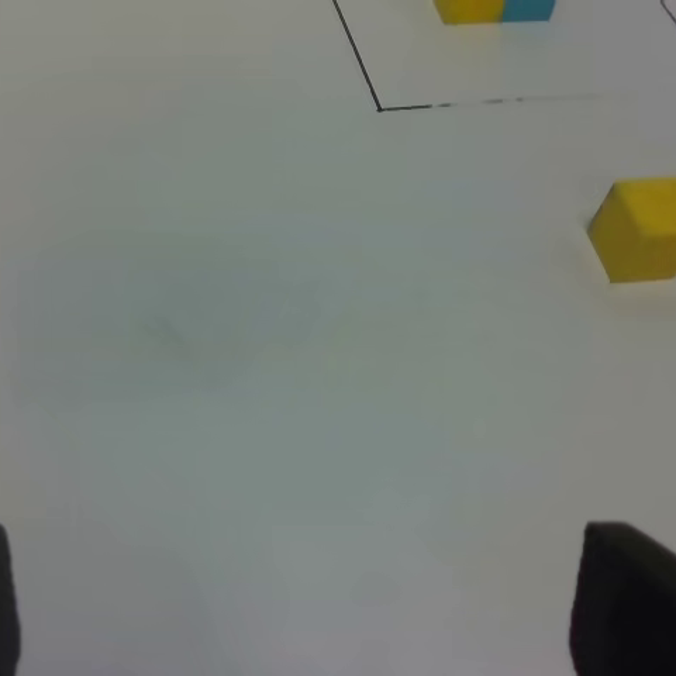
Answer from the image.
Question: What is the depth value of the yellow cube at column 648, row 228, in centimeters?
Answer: 44

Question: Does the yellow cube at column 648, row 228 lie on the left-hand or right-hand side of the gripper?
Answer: right

